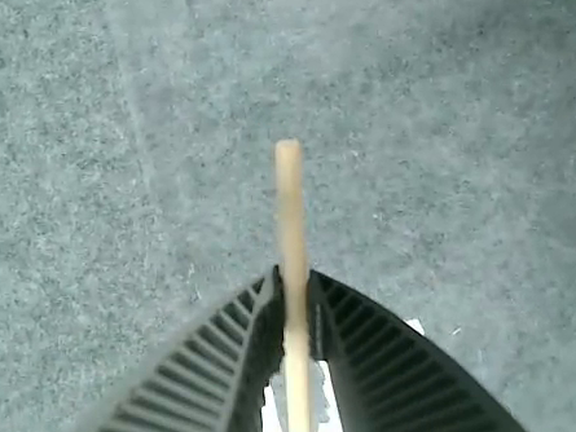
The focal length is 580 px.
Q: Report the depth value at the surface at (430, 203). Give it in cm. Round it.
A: 26 centimeters
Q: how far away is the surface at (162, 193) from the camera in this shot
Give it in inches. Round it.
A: 11 inches
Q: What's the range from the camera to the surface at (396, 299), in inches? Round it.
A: 10 inches
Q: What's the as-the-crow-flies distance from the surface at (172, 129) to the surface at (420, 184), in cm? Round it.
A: 12 centimeters
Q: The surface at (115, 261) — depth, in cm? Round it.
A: 30 centimeters
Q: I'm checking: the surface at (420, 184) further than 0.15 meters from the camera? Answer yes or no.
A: Yes
